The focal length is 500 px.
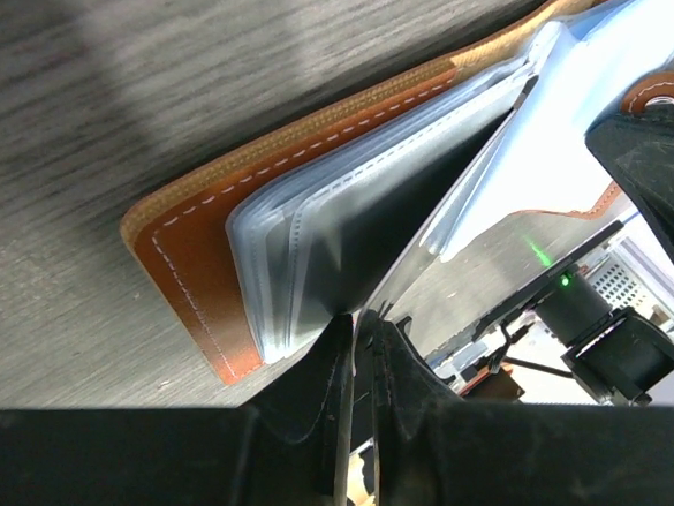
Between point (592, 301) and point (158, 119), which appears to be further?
point (592, 301)

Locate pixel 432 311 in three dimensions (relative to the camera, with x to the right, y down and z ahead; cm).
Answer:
(5.6, 3.4, 28.4)

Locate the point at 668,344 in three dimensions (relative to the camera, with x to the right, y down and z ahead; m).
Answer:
(0.301, 0.082, 0.430)

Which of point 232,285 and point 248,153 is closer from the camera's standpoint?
point 248,153

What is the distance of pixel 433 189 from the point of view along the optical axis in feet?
0.363

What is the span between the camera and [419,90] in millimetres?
83

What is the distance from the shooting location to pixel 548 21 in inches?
3.59

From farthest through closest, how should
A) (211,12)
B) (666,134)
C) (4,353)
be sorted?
(666,134) → (4,353) → (211,12)

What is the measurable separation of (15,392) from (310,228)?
0.206ft

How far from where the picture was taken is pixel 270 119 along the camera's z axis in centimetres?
7.5

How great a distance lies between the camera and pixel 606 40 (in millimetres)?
102

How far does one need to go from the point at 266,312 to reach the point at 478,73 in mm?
63

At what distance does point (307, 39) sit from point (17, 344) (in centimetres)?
6.6

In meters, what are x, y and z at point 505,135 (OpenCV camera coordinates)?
(0.039, -0.027, 0.113)

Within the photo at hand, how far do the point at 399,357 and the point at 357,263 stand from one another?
0.025 m

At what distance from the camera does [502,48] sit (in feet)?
0.290

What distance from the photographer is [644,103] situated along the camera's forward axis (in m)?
0.141

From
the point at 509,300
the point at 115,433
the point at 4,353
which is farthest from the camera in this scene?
the point at 509,300

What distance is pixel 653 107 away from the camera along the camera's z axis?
141mm

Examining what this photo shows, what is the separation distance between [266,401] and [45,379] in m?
0.047

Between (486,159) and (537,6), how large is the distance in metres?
0.034

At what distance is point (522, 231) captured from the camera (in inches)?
10.19
